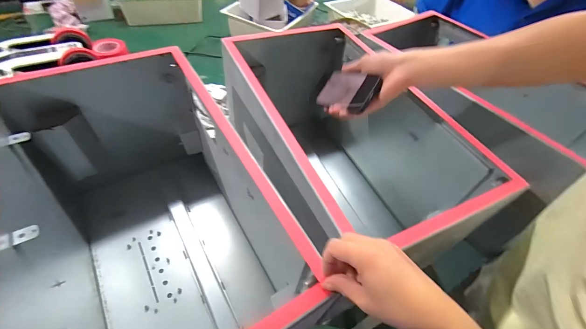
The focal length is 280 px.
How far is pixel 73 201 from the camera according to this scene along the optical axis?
0.598 meters

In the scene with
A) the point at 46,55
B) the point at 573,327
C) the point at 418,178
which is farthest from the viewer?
the point at 46,55

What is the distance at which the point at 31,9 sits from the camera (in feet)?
4.233

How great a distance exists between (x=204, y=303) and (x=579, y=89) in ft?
3.105

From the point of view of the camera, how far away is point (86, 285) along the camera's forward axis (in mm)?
502

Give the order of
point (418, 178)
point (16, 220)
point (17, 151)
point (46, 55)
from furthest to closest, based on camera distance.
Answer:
1. point (46, 55)
2. point (418, 178)
3. point (17, 151)
4. point (16, 220)

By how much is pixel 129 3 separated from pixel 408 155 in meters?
1.307

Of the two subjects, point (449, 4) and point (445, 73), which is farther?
point (449, 4)

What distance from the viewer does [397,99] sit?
1.975 ft

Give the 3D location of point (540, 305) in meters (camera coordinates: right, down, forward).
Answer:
(0.323, 0.184, 0.366)

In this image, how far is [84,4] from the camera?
1.195 metres

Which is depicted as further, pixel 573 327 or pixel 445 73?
pixel 445 73

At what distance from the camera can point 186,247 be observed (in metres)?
0.605

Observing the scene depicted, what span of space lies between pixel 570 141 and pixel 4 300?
1.115 meters

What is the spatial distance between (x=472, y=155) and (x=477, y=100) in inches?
5.52

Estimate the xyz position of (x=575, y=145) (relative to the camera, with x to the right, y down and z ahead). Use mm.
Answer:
(699, -47, 694)

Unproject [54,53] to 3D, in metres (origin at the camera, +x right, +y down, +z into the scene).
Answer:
(-0.692, -0.323, 0.815)

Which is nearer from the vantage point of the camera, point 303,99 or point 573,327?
point 573,327

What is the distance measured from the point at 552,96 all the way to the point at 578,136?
0.112 m

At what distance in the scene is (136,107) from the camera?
29.93 inches

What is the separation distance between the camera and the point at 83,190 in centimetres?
61.8

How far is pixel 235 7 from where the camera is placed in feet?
3.812

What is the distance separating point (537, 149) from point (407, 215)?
273 mm
